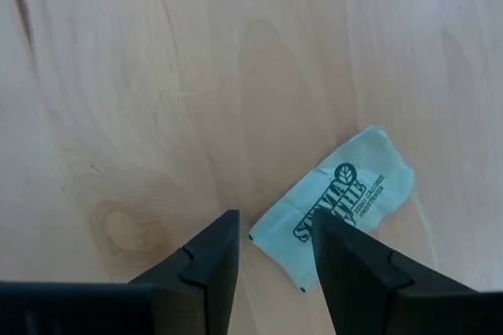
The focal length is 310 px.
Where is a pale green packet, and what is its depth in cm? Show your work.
Location: (359, 185)
Opposite edges: (276, 261), (395, 149)
Span in pixels = √((395 − 276)² + (261 − 149)²) = 163 px
Actual span ≈ 6.3 cm
Depth = focal length × actual span / span in pixels = 310 × 6.3 / 163 = 12.0 cm
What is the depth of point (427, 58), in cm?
11.9
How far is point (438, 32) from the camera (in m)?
0.118
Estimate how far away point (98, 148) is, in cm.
10.7
